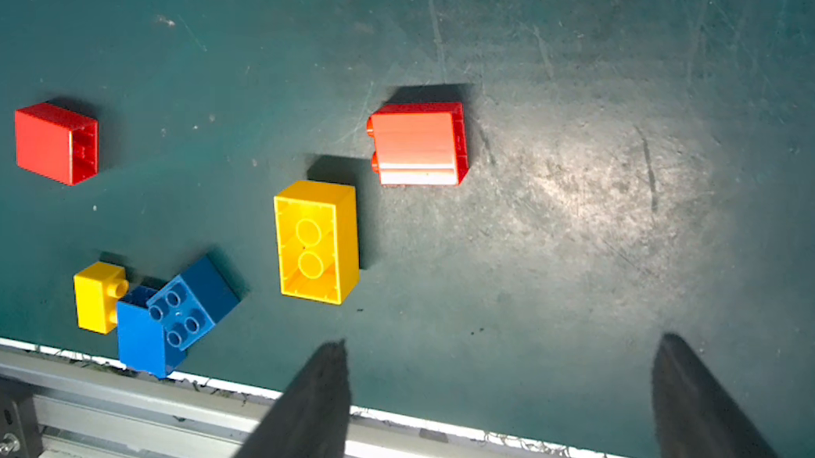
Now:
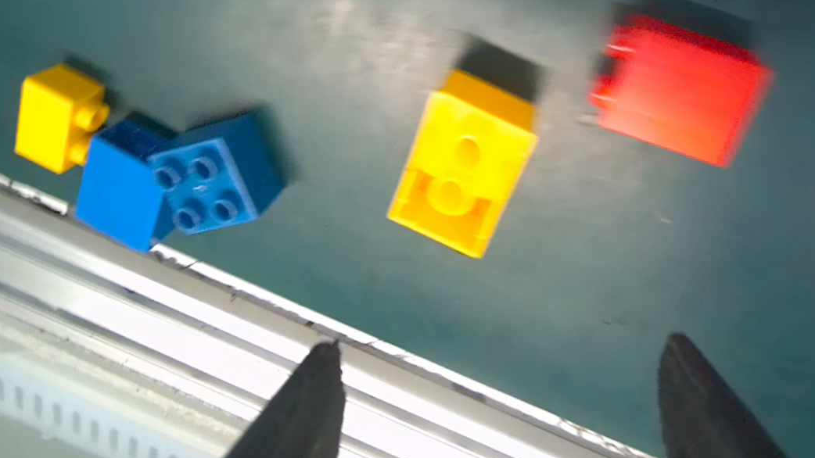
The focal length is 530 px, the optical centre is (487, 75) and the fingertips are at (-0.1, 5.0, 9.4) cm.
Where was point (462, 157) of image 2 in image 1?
[306, 235]
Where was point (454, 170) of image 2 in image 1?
[305, 246]
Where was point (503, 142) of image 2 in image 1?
[324, 216]
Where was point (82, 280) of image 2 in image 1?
[150, 421]
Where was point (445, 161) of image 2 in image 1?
[298, 241]
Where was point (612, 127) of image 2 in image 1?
[392, 182]
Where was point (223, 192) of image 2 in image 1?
[191, 311]
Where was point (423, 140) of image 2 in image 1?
[280, 231]
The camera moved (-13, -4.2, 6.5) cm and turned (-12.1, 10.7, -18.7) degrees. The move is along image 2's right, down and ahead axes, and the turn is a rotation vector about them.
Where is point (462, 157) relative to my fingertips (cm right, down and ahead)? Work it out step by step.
In image 1: (306, 235)
Lens distortion: small
With the camera's turn undone = (306, 235) rotated by (12.1, -10.7, 18.7) degrees = (168, 43)
Parallax in x = 168 - 462 = -294 px
Pixels from centre = 168 - 487 = -319 px
Depth = (focal length * move right - pixels from centre * move ahead) / parallax = (530 * (-13) - (-319) * 6.5) / (-294) = (-6890 - (-2073.5)) / (-294) = -4816.5 / (-294) = 16.4 cm
Right of the camera = (x - centre x) * depth / focal length = (462 - 487) * 16.4 / 530 = -0.8 cm
Down from the camera = (y - centre y) * depth / focal length = (157 - 75) * 16.4 / 530 = 2.5 cm
Offset = (right, down, depth) - fingertips = (-0.8, 2.5, 16.4) - (-0.1, 5.0, 9.4) = (-0.7, -2.5, 7.0) cm
Would the fingertips close on that exact spot? no
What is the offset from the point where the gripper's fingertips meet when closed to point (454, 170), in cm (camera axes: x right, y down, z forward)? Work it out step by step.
In image 1: (305, 246)
Lens distortion: small
With the camera's turn undone = (305, 246) rotated by (12.1, -10.7, 18.7) degrees = (164, 54)
Parallax in x = 164 - 454 = -290 px
Pixels from centre = 164 - 487 = -323 px
Depth = (focal length * move right - pixels from centre * move ahead) / parallax = (530 * (-13) - (-323) * 6.5) / (-290) = (-6890 - (-2099.5)) / (-290) = -4790.5 / (-290) = 16.5 cm
Right of the camera ≈ -1.1 cm
Down from the camera ≈ 2.8 cm
Offset = (right, down, depth) - fingertips = (-1.1, 2.8, 16.5) - (-0.1, 5.0, 9.4) = (-1.0, -2.2, 7.1) cm
Would the fingertips close on that exact spot? no
